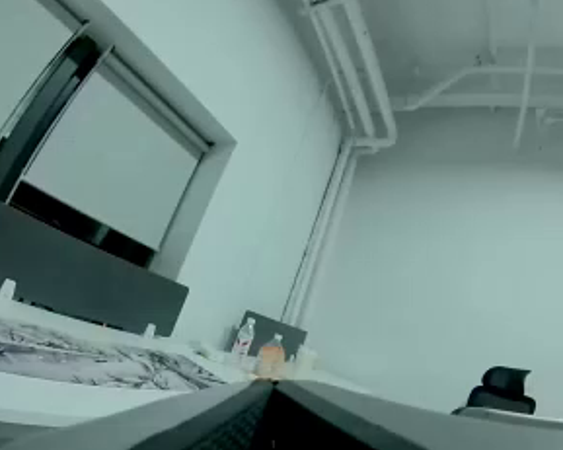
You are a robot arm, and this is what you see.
### How far is pixel (x=145, y=339) from where the picture was taken? Write numbers in words.
three feet

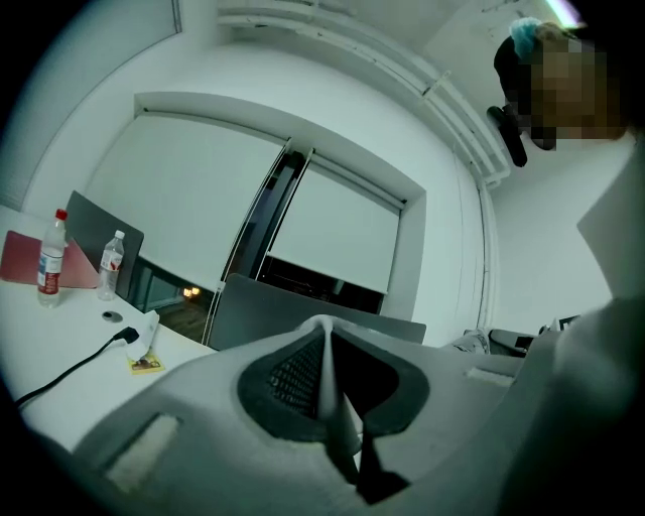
### How far is pixel (x=411, y=160) from where the picture was taken? Write numbers in words.
three feet

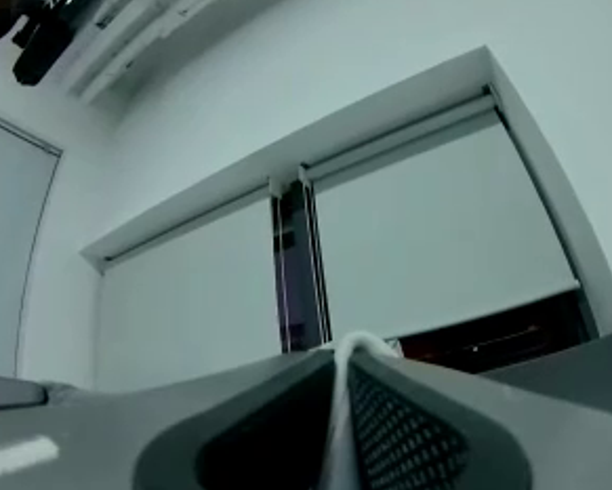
### How far is pixel (x=268, y=162) from where the picture was taken? Write numbers in words.
four feet

